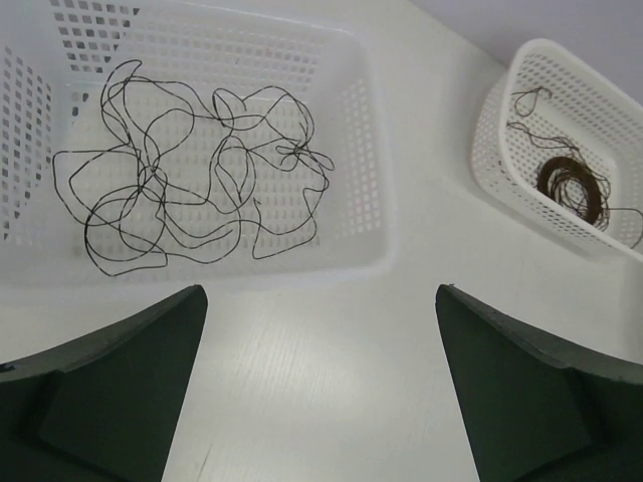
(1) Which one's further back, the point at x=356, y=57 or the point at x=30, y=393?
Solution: the point at x=356, y=57
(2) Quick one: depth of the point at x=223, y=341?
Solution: 0.415 meters
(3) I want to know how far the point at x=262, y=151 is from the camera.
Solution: 0.456 meters
